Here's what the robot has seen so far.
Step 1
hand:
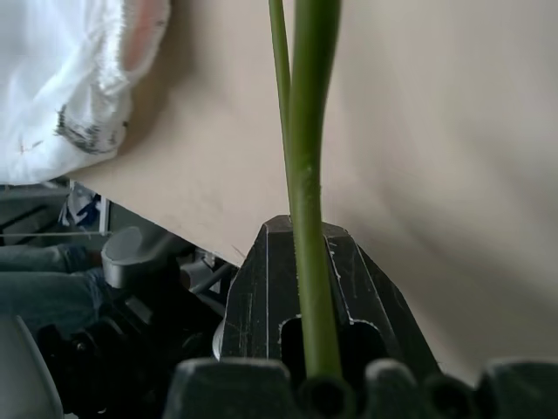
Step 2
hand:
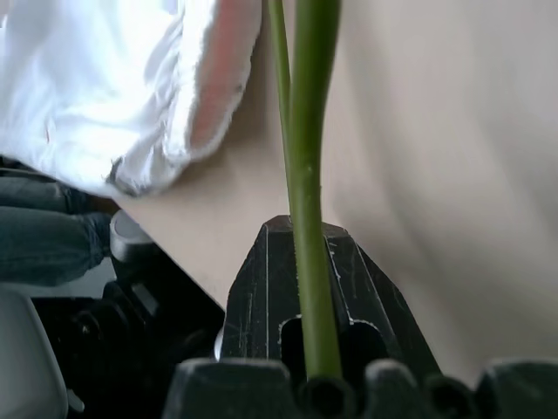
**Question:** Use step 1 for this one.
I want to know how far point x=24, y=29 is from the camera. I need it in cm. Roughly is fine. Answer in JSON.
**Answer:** {"value_cm": 26}

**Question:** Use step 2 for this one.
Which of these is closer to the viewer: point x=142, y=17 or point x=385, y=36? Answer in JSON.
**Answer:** {"value": "point x=385, y=36"}

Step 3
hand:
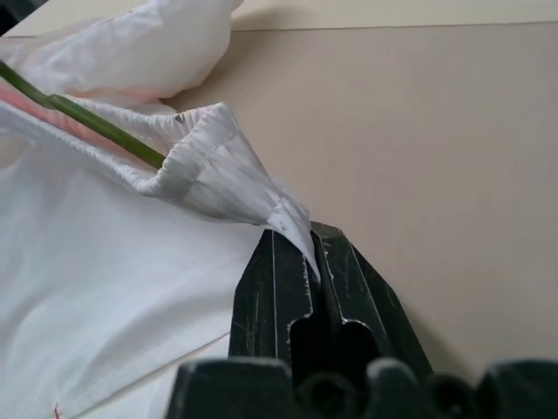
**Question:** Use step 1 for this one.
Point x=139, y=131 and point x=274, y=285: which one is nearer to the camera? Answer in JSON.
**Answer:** {"value": "point x=274, y=285"}

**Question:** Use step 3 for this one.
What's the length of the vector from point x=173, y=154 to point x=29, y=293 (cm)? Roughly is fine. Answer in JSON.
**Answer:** {"value_cm": 17}

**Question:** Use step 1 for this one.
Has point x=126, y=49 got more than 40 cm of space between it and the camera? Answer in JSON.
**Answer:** {"value": false}

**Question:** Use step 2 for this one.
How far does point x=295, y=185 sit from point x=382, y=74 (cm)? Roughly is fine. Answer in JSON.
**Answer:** {"value_cm": 7}

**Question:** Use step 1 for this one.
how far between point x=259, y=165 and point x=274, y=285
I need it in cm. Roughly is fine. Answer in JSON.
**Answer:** {"value_cm": 8}

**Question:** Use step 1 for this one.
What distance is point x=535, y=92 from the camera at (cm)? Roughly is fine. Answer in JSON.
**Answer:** {"value_cm": 8}

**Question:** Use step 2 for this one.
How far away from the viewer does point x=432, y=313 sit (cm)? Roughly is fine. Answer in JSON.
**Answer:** {"value_cm": 11}

